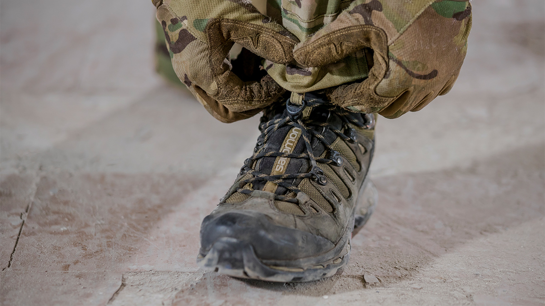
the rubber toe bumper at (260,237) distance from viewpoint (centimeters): 43
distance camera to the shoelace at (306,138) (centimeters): 52
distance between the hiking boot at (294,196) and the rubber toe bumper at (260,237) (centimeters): 7
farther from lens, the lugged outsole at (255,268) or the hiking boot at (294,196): hiking boot
